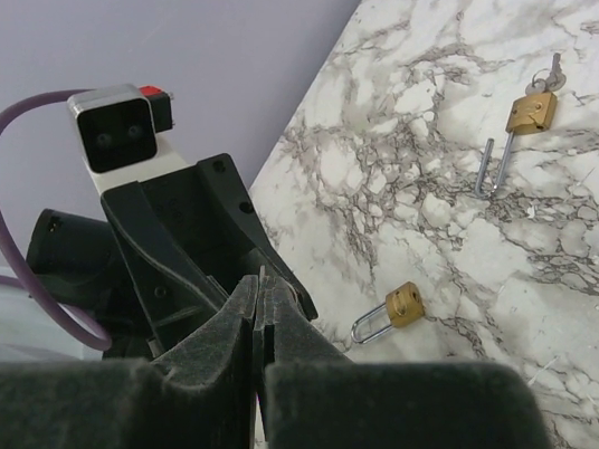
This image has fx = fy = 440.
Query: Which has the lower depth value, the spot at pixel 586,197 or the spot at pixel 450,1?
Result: The spot at pixel 586,197 is nearer the lens.
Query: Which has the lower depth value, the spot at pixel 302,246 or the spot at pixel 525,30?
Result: The spot at pixel 525,30 is nearer the lens.
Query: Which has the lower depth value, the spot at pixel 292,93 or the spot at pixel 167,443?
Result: The spot at pixel 167,443 is nearer the lens.
